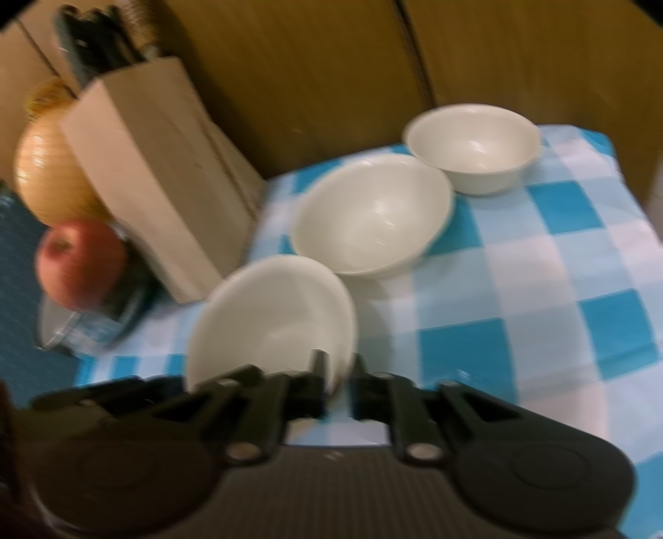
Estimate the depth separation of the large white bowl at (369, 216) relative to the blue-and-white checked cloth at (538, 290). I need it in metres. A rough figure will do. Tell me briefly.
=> Around 0.08 meters deeper.
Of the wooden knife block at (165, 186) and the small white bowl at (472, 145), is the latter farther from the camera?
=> Yep
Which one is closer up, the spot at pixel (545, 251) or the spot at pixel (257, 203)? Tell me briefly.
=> The spot at pixel (545, 251), I think.
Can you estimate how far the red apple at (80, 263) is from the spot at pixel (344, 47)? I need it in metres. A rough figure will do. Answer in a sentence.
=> It comes to 0.29 meters.
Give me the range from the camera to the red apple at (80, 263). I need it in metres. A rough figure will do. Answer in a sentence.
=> I'd say 0.17 meters.
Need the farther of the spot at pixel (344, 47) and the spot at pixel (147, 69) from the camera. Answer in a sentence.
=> It's the spot at pixel (344, 47).
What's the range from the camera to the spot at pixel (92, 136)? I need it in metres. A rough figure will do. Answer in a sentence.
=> The camera is 0.16 meters from the spot at pixel (92, 136).
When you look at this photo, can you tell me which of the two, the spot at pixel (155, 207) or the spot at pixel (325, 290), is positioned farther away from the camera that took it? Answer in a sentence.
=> I think the spot at pixel (155, 207).
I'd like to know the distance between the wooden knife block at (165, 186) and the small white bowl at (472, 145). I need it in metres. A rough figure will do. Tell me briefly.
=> Straight line: 0.26 meters.
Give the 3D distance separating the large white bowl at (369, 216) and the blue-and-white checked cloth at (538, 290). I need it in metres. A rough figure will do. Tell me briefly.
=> About 0.14 meters apart.
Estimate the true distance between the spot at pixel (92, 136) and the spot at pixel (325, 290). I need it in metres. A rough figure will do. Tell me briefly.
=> Looks like 0.21 meters.
